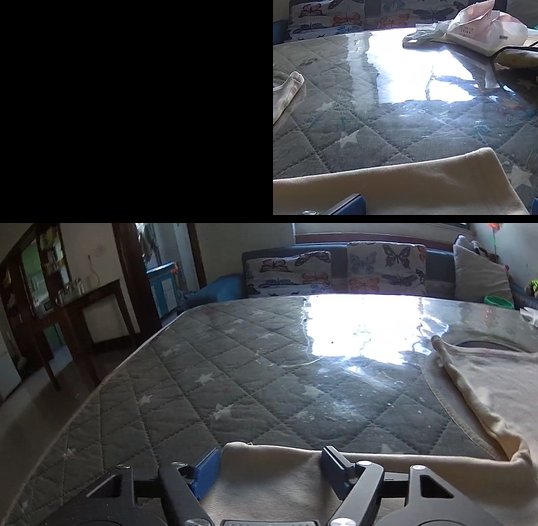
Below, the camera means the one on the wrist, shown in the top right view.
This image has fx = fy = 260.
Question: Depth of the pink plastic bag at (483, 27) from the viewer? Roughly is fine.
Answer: Roughly 359 mm.

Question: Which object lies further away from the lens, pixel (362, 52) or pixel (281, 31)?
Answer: That would be pixel (281, 31).

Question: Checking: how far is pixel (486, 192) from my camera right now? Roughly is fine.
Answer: Roughly 149 mm from the viewpoint.

